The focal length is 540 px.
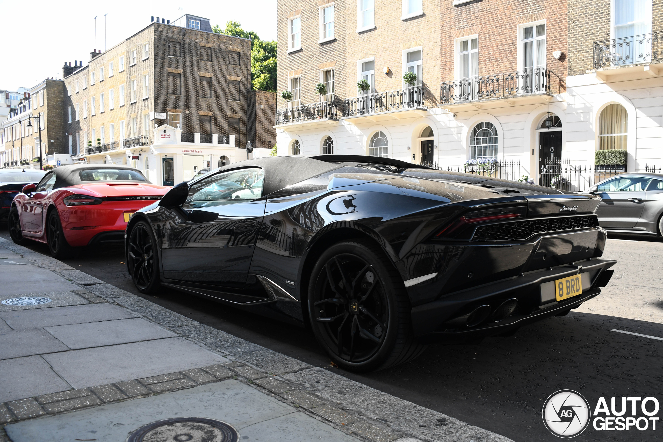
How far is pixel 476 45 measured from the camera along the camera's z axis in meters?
22.3

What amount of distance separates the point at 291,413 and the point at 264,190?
6.28 ft

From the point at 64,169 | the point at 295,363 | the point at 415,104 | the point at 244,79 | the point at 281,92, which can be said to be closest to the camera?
the point at 295,363

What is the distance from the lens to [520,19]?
67.7ft

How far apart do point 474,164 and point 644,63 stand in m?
6.88

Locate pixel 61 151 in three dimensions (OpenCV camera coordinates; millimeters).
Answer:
(-30908, -7983, 61688)

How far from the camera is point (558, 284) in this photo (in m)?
3.13

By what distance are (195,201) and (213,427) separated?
290 cm

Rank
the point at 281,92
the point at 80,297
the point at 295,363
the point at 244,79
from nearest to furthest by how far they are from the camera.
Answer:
the point at 295,363 → the point at 80,297 → the point at 281,92 → the point at 244,79

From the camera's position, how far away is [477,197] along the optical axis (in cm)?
295

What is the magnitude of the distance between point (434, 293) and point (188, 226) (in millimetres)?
2672

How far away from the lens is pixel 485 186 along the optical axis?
3348 mm

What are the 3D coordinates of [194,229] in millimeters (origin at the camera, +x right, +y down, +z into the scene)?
(-1187, 72, 4660)

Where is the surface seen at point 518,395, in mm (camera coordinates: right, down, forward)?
(1024, 958, 2953)

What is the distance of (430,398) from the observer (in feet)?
9.63

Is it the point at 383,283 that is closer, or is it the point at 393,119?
the point at 383,283

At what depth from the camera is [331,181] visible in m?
3.58

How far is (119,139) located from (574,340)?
48490 millimetres

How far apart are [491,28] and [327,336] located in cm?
2097

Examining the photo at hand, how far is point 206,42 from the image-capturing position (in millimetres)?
43781

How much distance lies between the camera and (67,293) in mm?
5223

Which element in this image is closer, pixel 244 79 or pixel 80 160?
pixel 244 79

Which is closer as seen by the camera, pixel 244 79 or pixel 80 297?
pixel 80 297
